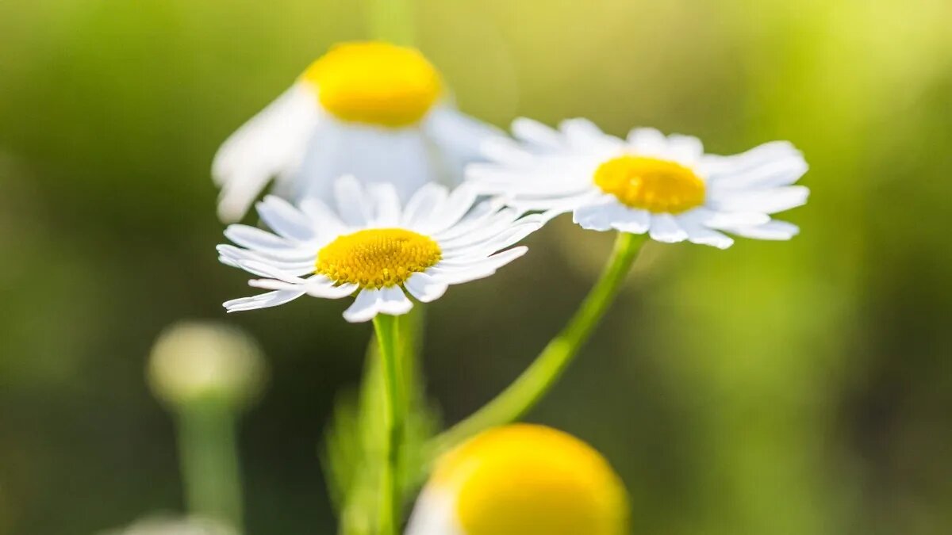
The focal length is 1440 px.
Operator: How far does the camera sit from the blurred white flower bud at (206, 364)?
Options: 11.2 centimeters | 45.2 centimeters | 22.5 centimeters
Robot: 11.2 centimeters
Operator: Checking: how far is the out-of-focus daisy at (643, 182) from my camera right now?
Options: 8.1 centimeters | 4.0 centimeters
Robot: 8.1 centimeters
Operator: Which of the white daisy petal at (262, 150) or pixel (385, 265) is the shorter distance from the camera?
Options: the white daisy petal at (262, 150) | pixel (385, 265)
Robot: pixel (385, 265)
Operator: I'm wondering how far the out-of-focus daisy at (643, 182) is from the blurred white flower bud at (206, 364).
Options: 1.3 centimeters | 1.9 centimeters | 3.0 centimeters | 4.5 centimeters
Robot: 4.5 centimeters
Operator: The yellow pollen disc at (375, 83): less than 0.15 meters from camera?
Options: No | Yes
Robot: Yes
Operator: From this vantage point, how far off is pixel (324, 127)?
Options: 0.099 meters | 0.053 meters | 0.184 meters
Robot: 0.099 meters
